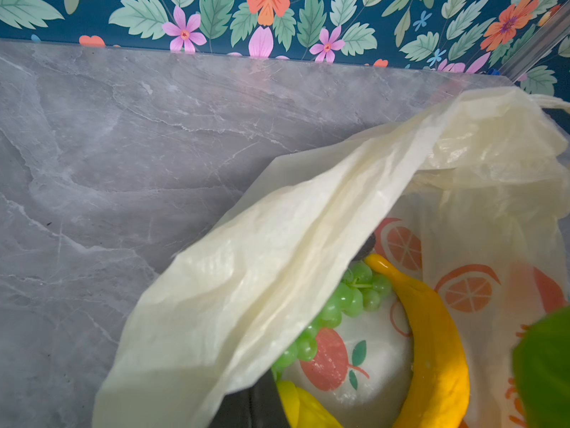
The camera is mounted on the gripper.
**Question:** Which is nearer in depth, the point at (x=335, y=219) or the point at (x=529, y=75)?
**Answer:** The point at (x=335, y=219)

**Question:** how about the point at (x=478, y=341), is it farther than 12 cm from the camera
Reply YES or NO.
**Answer:** YES

**Question:** Compute the norm of the vector from the point at (x=359, y=363) to the point at (x=529, y=75).
**Answer:** 73.9 cm

**Question:** Is the point at (x=436, y=27) farther from the camera than the point at (x=254, y=67), or is it the other way around?
**Answer:** The point at (x=436, y=27)

**Question:** The point at (x=359, y=363): more than 10 cm from the lens or not? Reply YES or NO.
**Answer:** YES

